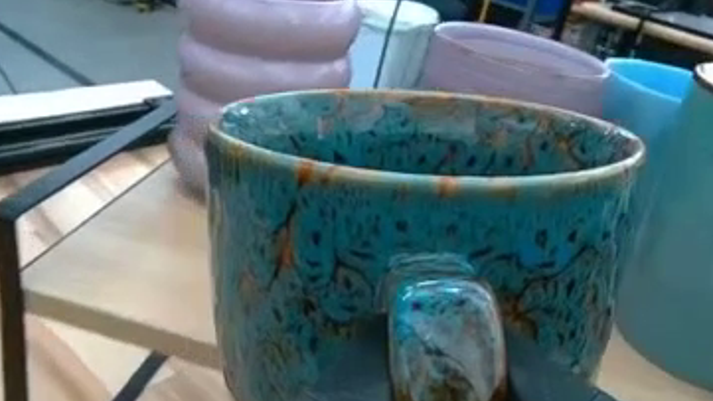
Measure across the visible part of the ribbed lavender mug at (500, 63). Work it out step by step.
True size ≈ 8.3 cm
Edges: (428, 52), (608, 80)
Size in the image = √((608 − 428)² + (80 − 52)²) = 182 px
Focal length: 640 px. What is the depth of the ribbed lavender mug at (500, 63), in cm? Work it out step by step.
Depth = focal length × true size / size in the image = 640 × 8.3 / 182 = 29.2 cm
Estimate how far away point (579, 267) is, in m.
0.11
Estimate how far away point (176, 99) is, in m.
0.32
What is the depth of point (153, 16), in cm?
434.5
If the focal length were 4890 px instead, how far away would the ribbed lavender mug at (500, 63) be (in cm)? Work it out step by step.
Depth = focal length × true size / size in the image = 4890 × 8.3 / 182 = 223.0 cm
